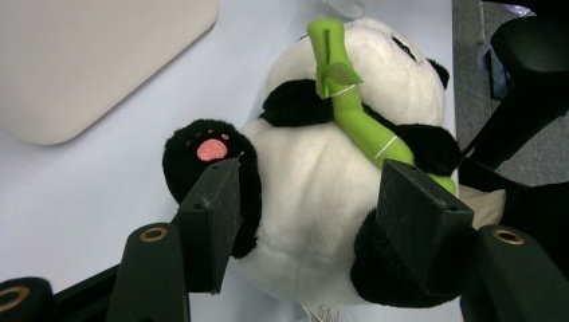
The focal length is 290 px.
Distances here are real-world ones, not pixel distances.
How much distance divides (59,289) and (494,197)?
0.49 metres

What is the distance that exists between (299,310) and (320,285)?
7.8 cm

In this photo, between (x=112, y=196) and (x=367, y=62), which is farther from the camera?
(x=112, y=196)

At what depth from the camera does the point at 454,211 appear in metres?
0.07

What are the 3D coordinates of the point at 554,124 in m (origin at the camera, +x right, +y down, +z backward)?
(1.078, -0.148, -1.153)

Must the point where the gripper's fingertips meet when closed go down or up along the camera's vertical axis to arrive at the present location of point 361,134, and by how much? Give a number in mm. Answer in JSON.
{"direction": "up", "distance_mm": 22}

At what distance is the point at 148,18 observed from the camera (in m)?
0.26

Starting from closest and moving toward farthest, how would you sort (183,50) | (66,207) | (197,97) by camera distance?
(66,207), (197,97), (183,50)

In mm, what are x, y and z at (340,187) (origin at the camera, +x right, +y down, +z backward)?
(29, 13, -149)

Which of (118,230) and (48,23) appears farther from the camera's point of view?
(118,230)

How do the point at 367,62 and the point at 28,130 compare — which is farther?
the point at 28,130

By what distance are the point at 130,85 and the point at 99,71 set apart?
39 mm

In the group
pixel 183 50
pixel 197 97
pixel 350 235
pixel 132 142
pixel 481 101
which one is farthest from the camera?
pixel 481 101

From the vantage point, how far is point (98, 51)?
0.774 ft

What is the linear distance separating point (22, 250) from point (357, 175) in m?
0.26

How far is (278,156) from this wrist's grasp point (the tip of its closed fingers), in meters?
0.05

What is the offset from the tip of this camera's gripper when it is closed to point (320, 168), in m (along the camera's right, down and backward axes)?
(0.009, -0.004, -0.039)

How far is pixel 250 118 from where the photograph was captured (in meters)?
0.29

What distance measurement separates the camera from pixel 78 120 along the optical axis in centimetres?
25.7

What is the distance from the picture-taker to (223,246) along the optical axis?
81 millimetres

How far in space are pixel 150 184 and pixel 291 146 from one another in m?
0.16

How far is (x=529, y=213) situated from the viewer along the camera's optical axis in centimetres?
36.6

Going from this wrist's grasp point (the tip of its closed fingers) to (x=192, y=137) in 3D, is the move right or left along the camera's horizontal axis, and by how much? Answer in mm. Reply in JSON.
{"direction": "left", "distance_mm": 54}

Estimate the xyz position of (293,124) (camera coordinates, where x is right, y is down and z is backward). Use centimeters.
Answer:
(0.5, -2.2, -16.9)

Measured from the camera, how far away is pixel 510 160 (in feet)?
3.52

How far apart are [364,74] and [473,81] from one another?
134.4 centimetres

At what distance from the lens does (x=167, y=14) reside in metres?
0.27
